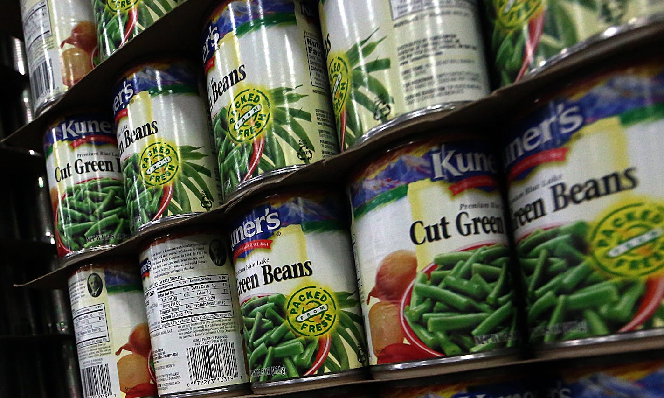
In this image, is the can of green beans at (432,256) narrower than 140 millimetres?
yes
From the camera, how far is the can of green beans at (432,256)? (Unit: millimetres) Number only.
342
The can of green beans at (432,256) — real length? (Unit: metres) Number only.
0.108
